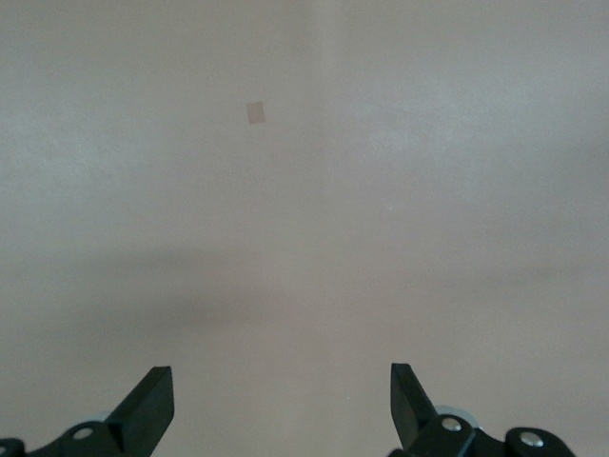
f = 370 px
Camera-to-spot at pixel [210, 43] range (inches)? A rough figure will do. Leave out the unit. 20
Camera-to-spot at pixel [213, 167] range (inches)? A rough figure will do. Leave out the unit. 21
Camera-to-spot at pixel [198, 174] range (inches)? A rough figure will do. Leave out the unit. 22
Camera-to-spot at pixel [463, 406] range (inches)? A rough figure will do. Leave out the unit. 24
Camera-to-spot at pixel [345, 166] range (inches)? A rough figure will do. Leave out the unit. 22
